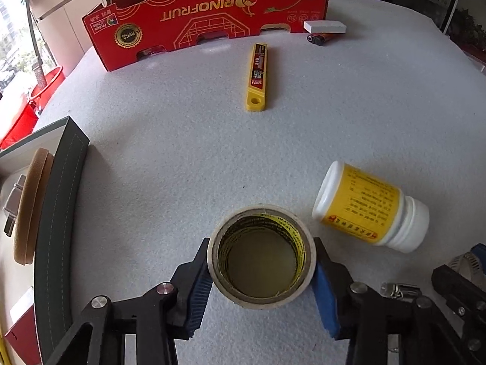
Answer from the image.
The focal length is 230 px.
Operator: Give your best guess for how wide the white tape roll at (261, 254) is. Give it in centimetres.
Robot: 4.6
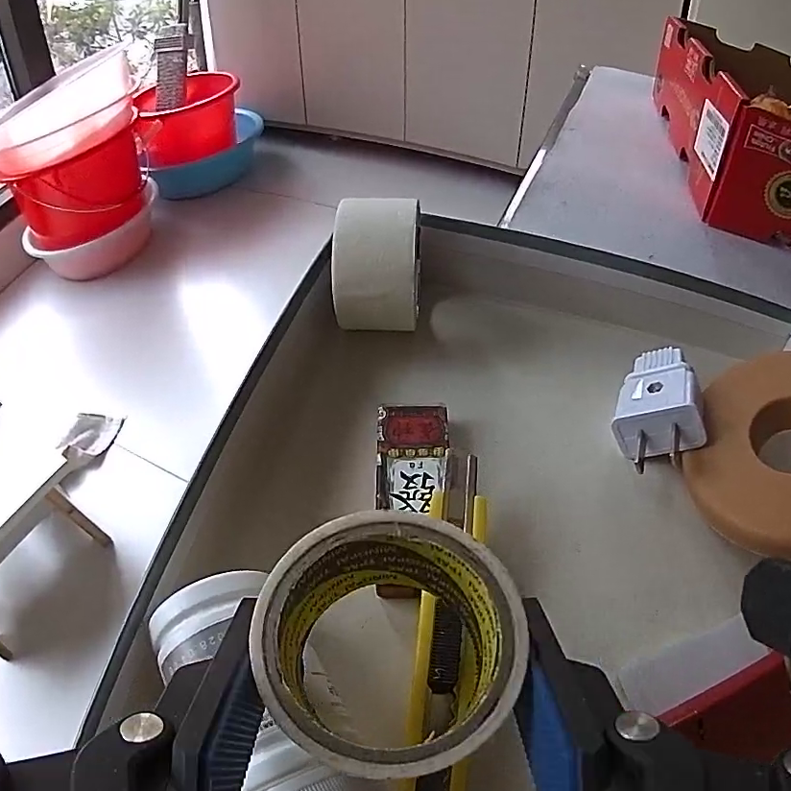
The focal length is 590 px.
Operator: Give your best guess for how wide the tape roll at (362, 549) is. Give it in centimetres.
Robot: 4.6
